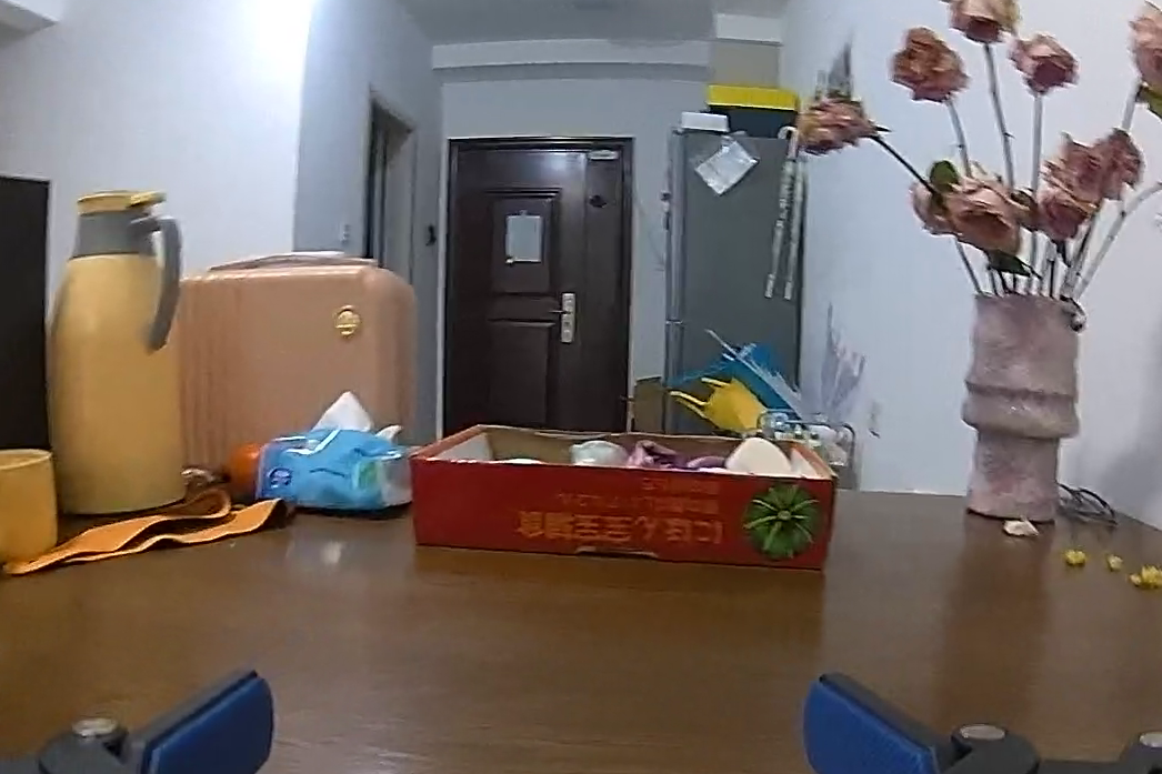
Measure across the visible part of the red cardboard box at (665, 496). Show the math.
True span: about 32.5 cm
Edge pixels: (412, 481), (833, 507)
Span in the image = sqrt((833 - 412)^2 + (507 - 481)^2) = 422 px
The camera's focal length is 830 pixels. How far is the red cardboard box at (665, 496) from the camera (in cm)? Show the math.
Depth = focal length * true span / span in the image = 830 * 32.5 / 422 = 63.9 cm
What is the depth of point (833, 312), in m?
2.659
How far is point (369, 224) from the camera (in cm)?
400.8
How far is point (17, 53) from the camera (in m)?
2.988
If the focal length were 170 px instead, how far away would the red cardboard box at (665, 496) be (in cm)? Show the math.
Depth = focal length * true span / span in the image = 170 * 32.5 / 422 = 13.1 cm
